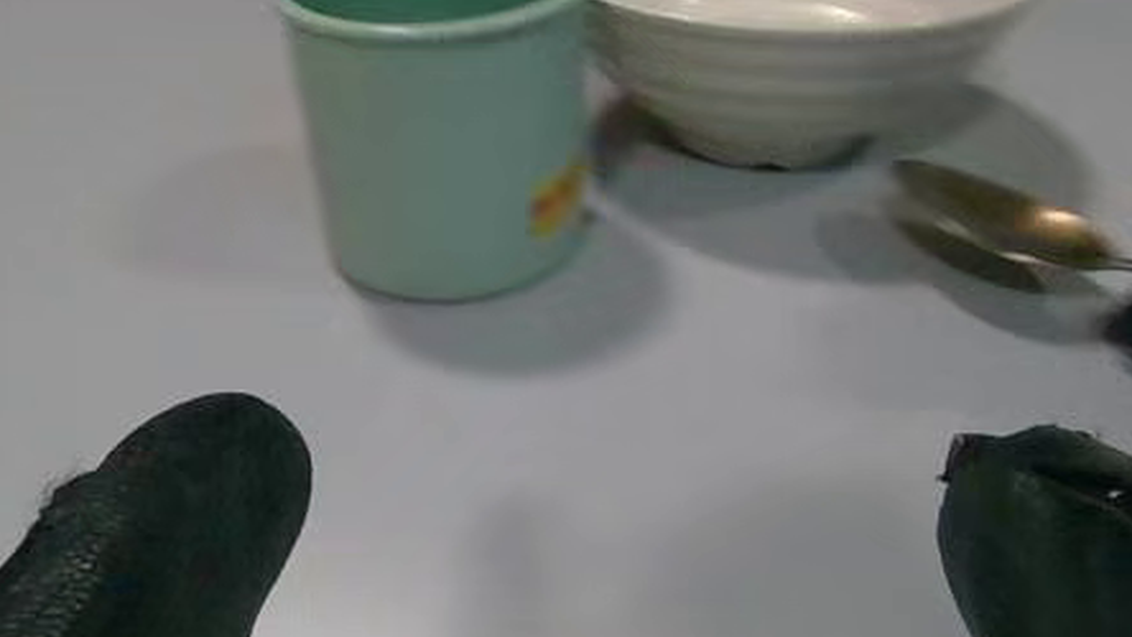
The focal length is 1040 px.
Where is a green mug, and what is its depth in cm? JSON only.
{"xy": [442, 103], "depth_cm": 26.5}
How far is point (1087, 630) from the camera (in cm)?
7.7
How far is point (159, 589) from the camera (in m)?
0.071
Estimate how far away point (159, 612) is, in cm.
7.0
